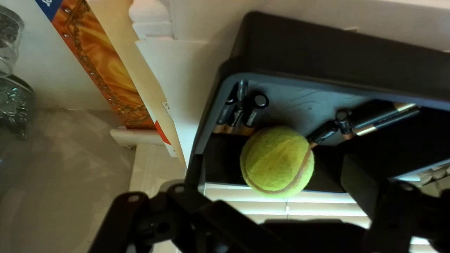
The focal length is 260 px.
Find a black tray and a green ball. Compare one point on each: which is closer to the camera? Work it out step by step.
Black tray: pixel (327, 59), depth ≈ 11.4 cm
Green ball: pixel (277, 161), depth ≈ 20.4 cm
Comparison: 11.4 < 20.4
Answer: black tray
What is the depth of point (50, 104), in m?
0.43
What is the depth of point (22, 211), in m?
0.38
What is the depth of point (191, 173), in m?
0.13
